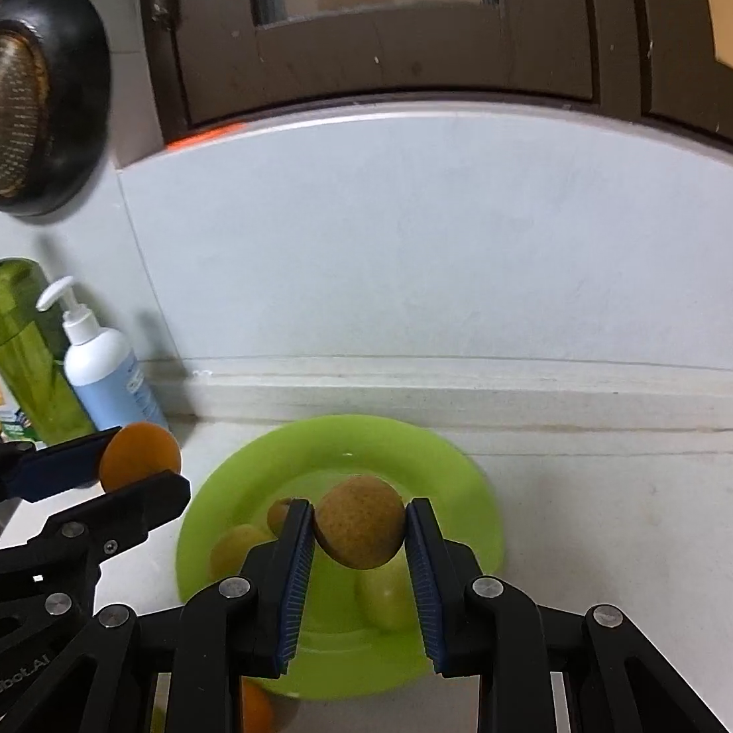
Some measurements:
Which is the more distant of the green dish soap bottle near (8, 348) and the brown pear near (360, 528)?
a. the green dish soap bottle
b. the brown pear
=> a.
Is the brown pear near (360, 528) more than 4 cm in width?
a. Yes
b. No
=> b.
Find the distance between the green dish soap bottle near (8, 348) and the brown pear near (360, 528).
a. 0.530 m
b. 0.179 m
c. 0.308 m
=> c.
